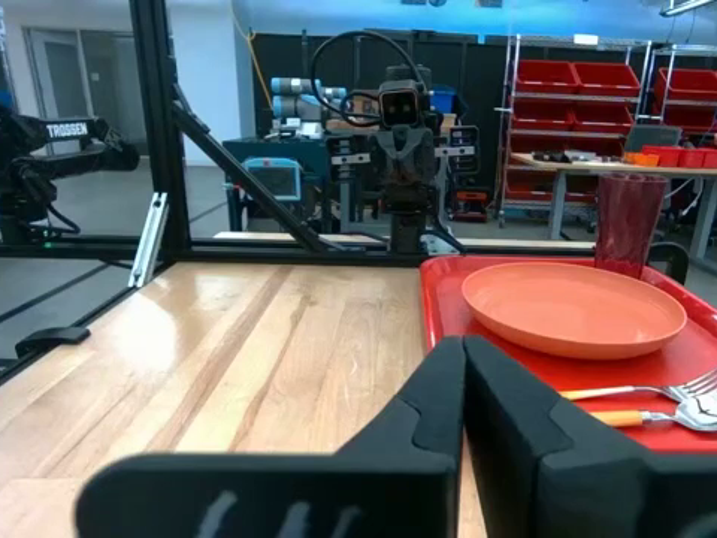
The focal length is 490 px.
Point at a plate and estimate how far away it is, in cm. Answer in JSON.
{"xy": [574, 311], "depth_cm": 58.7}
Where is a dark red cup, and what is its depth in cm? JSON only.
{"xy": [629, 192], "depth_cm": 62.7}
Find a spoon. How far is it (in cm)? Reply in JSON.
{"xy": [713, 411], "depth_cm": 37.7}
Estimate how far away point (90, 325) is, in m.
0.514
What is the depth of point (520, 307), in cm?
59.3
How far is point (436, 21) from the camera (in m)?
4.325
